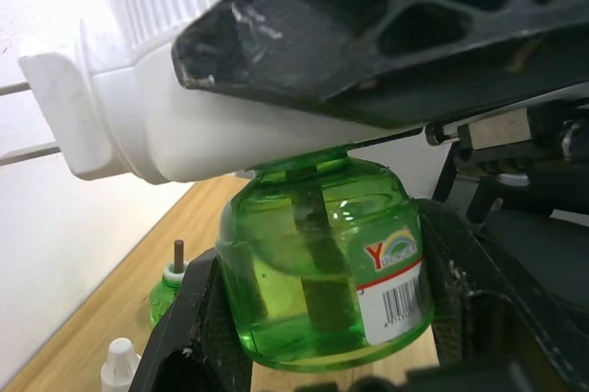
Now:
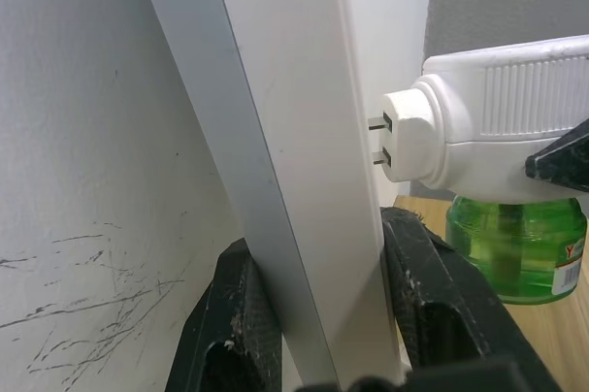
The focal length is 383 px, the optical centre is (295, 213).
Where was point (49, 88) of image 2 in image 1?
out of view
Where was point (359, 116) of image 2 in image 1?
moved
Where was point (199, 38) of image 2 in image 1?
out of view
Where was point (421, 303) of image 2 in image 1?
on the gripper
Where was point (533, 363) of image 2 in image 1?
on the gripper
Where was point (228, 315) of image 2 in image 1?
on the gripper
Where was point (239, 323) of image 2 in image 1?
on the gripper
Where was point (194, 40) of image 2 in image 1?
out of view
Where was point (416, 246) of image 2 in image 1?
on the gripper
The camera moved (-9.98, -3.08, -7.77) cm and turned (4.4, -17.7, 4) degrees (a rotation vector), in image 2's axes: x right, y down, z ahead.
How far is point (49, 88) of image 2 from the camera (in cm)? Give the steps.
Match in image 1: out of view, so can't triangulate
Depth ≈ 9.0 cm
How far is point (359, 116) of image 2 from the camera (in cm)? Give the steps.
Match in image 1: it moved, so can't triangulate
Depth ≈ 6.7 cm
